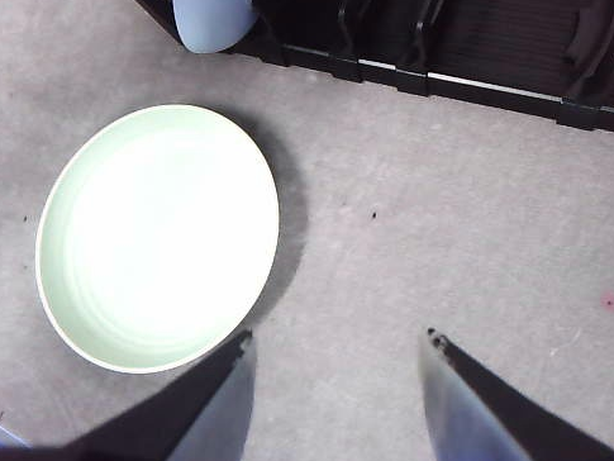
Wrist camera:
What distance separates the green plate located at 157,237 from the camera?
17.9in

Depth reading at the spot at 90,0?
21.1in

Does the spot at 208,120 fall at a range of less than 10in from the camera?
No

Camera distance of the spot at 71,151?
19.8in

